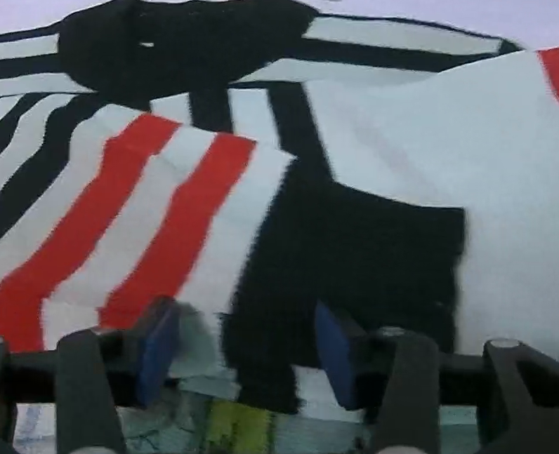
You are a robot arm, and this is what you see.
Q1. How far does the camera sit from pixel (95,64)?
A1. Close to 27.3 cm.

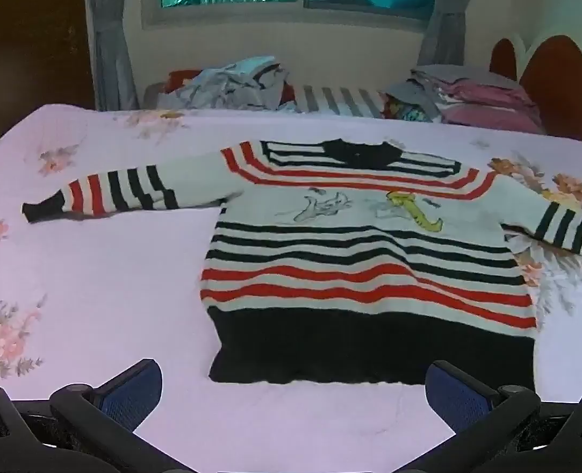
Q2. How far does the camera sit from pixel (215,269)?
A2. Close to 49.7 cm.

